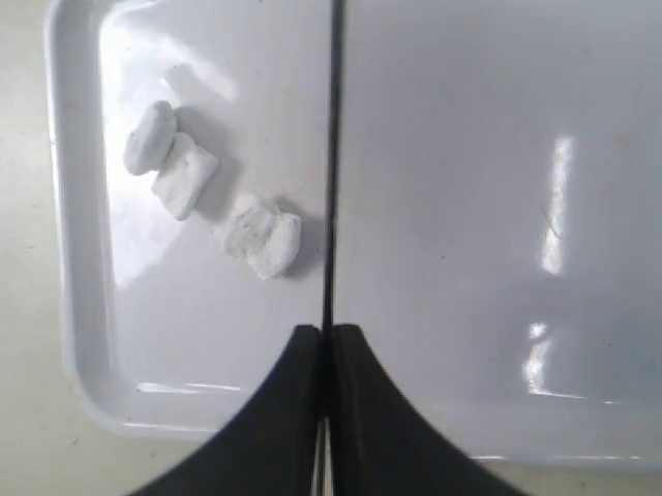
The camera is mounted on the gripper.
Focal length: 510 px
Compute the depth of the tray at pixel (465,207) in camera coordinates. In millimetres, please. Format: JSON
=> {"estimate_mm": 174}
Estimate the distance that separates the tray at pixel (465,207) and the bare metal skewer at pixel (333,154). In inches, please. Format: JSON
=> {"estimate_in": 2.0}
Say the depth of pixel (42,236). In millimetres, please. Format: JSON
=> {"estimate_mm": 227}
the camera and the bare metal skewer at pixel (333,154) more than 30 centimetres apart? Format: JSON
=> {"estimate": false}
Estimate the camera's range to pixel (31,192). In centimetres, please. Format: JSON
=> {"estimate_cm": 22.8}
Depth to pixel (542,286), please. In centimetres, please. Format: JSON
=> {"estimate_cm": 16.8}
